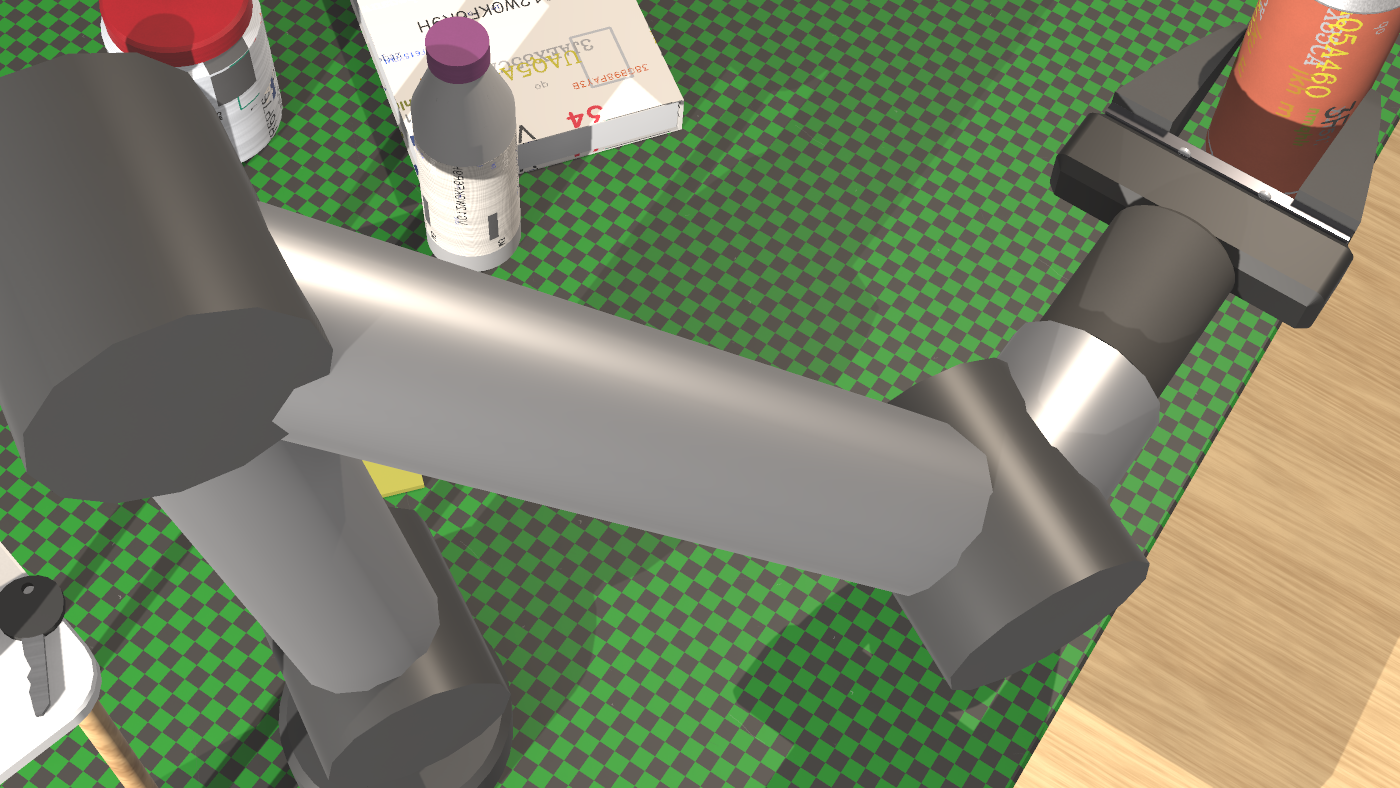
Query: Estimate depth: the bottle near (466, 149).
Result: Approx. 87.1 centimeters
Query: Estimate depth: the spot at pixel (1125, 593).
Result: Approx. 62.5 centimeters
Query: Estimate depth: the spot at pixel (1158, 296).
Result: Approx. 64.0 centimeters
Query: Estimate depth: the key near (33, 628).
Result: Approx. 57.8 centimeters
